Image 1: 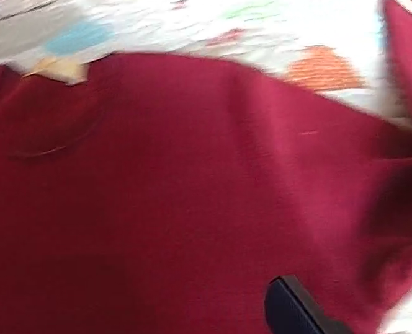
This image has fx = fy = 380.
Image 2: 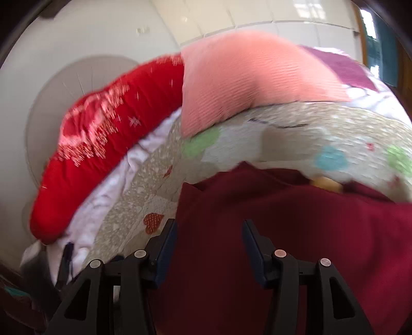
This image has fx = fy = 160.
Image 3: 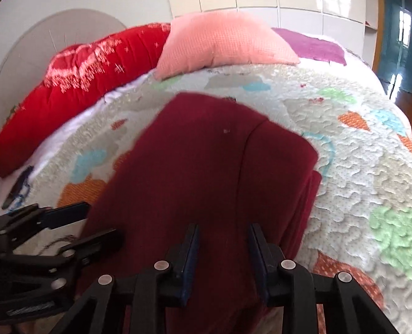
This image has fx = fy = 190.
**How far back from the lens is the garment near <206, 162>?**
6.2 inches

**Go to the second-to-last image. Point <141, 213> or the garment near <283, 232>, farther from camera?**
point <141, 213>

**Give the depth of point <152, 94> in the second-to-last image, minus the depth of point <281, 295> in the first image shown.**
11.8 inches

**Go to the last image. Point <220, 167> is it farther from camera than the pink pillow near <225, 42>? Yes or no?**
no

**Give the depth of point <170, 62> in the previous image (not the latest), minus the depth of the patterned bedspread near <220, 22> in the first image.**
4.7 inches

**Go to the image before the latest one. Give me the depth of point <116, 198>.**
13.6 inches

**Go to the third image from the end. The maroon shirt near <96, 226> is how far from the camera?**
7.4 inches

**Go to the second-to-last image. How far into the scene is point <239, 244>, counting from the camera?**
6.2 inches

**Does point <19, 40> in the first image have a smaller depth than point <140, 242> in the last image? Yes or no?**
no

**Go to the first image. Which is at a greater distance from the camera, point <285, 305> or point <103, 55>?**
point <103, 55>

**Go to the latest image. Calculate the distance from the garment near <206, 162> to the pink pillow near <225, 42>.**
17.1 inches

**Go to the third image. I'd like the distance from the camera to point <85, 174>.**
11.2 inches

